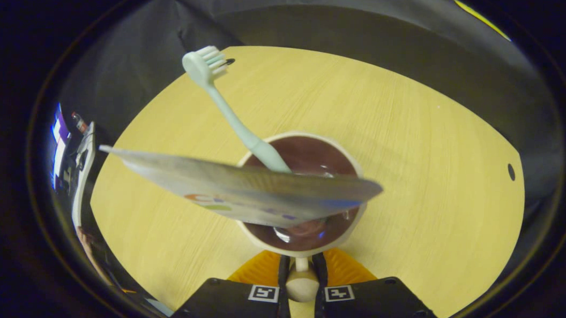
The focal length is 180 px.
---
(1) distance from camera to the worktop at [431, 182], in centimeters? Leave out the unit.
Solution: 19.3
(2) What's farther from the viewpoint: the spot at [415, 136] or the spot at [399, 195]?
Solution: spot at [415, 136]
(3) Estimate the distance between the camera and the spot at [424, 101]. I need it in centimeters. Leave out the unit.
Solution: 27.4
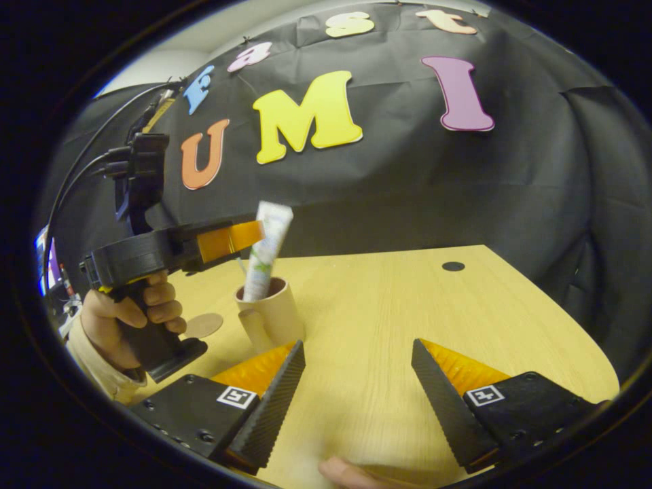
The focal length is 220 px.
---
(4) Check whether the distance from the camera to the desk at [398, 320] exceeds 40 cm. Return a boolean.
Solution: False
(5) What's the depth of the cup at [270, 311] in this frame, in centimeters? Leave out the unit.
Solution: 25.4
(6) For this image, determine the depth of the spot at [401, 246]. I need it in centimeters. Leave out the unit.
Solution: 59.0
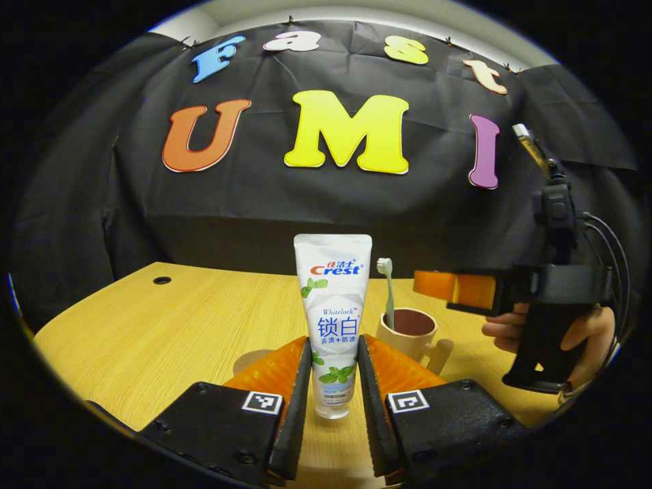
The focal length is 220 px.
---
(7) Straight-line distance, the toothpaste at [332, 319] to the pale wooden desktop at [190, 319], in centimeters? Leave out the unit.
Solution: 34.5
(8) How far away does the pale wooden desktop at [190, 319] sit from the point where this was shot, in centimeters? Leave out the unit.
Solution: 32.1
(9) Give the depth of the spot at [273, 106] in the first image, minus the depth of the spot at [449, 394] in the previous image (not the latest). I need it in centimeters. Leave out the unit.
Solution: 24.4
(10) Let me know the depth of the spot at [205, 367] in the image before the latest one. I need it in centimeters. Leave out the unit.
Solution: 23.9
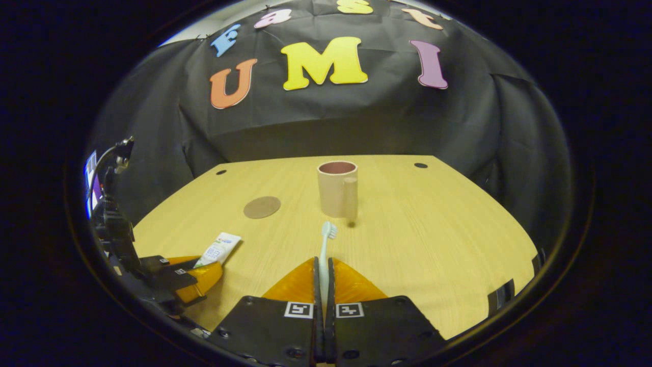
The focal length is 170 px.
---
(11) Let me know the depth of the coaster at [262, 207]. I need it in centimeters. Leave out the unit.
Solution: 36.8
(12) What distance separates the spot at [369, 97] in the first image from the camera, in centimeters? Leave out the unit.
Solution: 29.5
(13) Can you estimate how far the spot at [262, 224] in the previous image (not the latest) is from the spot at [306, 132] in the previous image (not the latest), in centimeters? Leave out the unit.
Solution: 30.9
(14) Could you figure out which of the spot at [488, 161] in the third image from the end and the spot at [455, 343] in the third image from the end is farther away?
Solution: spot at [488, 161] in the third image from the end
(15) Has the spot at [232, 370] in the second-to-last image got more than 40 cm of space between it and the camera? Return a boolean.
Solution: False
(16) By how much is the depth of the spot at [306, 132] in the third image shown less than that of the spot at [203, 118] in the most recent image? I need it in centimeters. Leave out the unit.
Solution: 12.7
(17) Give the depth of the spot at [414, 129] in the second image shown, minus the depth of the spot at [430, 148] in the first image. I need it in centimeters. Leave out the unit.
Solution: 21.8
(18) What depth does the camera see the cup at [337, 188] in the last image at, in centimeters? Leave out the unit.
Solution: 28.9
